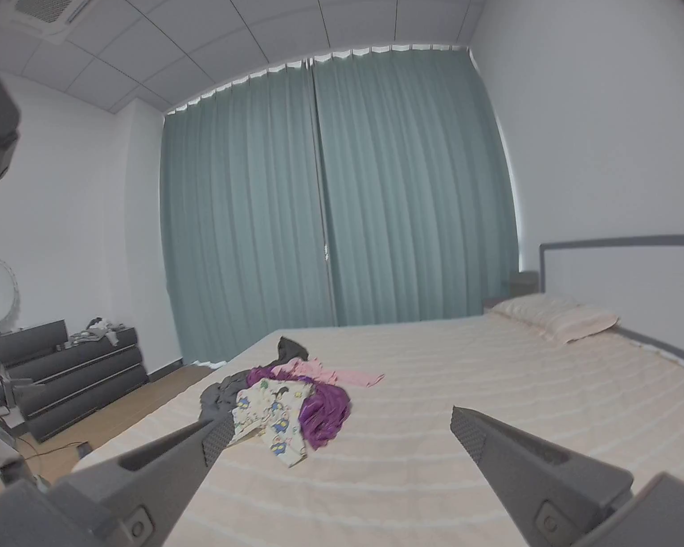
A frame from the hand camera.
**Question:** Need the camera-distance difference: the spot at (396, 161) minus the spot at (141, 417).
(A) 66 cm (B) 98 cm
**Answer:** A

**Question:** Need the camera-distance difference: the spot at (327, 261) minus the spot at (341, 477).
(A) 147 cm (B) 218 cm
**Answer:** A

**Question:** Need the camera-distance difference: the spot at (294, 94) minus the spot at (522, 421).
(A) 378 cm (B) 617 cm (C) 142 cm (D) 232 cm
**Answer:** C

